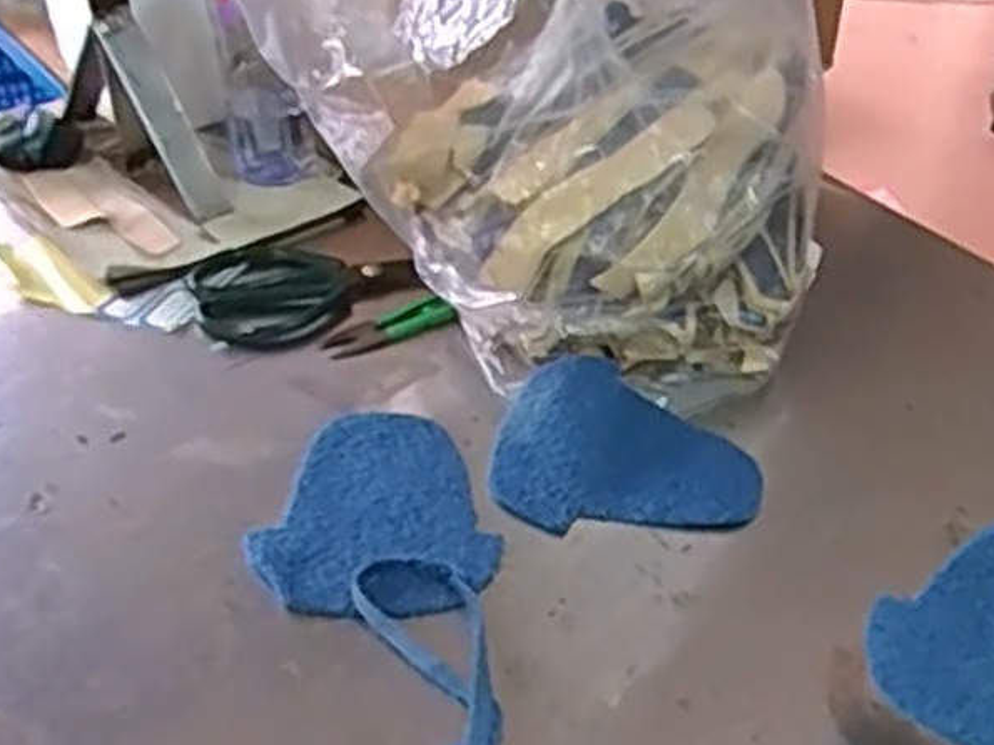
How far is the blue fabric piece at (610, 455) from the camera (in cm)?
68.8
